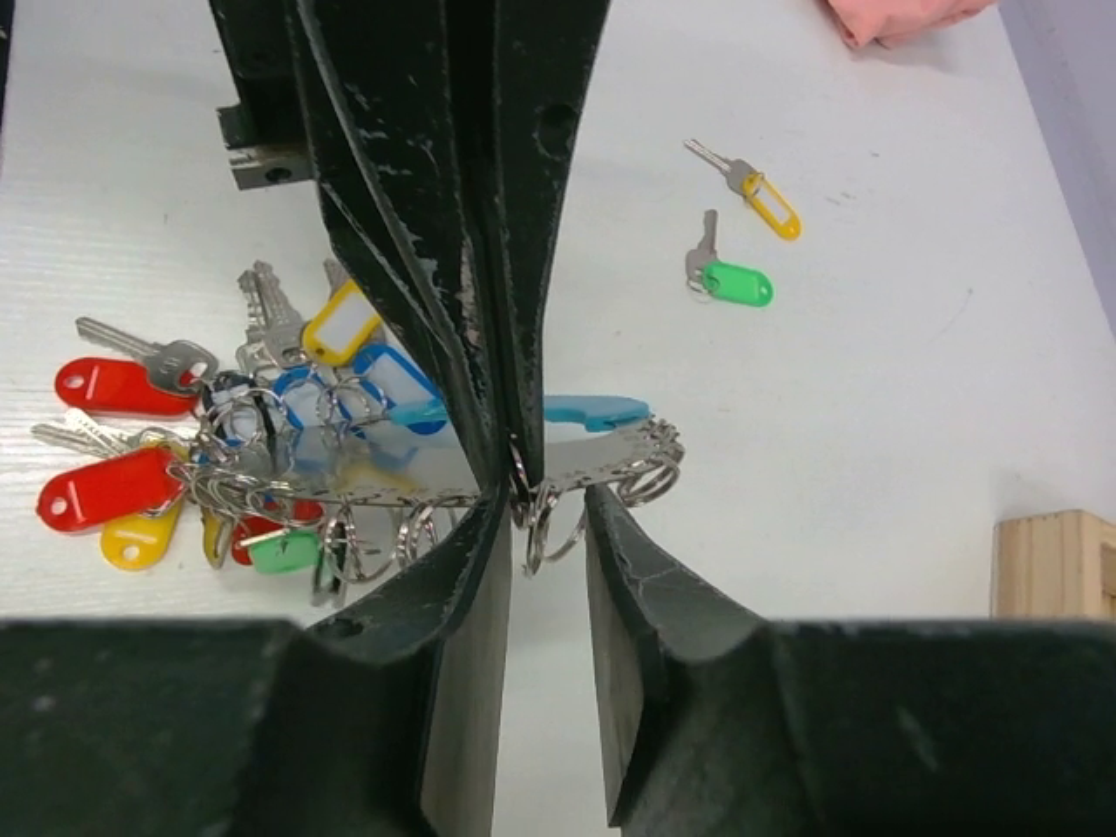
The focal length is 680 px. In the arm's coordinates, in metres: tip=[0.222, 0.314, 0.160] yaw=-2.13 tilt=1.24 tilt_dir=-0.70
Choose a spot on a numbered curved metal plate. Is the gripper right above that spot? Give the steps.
Numbered curved metal plate: at (602, 457)
Going straight down, the gripper lands at: (416, 569)
Error right in the picture ≈ 0.021 m
Error up in the picture ≈ 0.015 m
Picture right, in the arm's axes = (cos(yaw), sin(yaw)) = (cos(-2.13), sin(-2.13)) = (-0.531, -0.848)
Picture up, in the arm's axes = (-sin(yaw), cos(yaw)) = (0.848, -0.531)
Move = error right × picture right + error up × picture up = 0.021 × (-0.531, -0.848) + 0.015 × (0.848, -0.531) = (0.002, -0.026) m
Goal = tip + move = (0.222, 0.314) + (0.002, -0.026) = (0.224, 0.288) m
Distance to move = √(0.002² + (-0.026)²) = 0.026 m
Lined up (within 0.02 m)? 0.026 ≥ 0.02, so no
